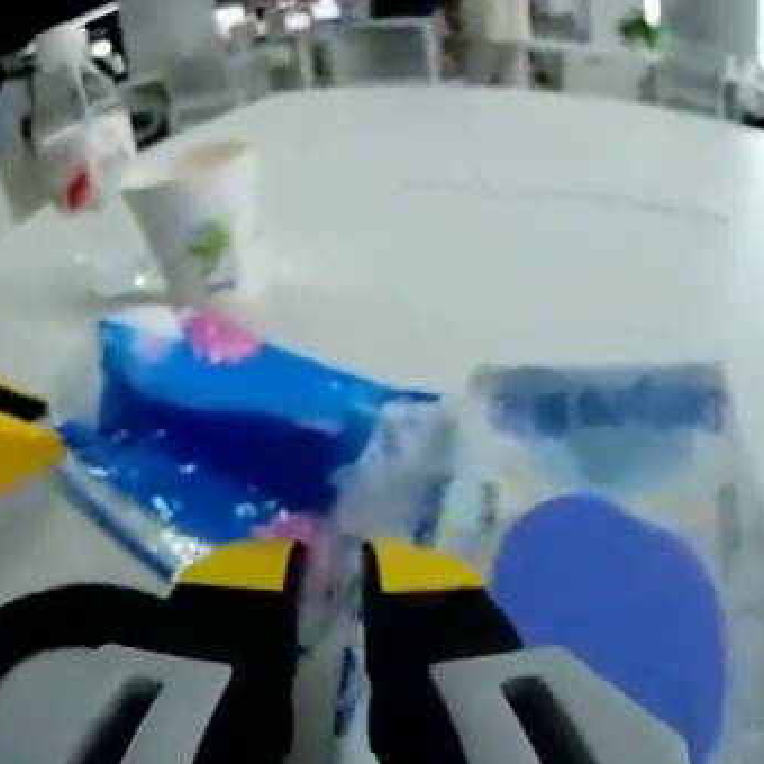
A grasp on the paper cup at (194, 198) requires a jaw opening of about 2 in.
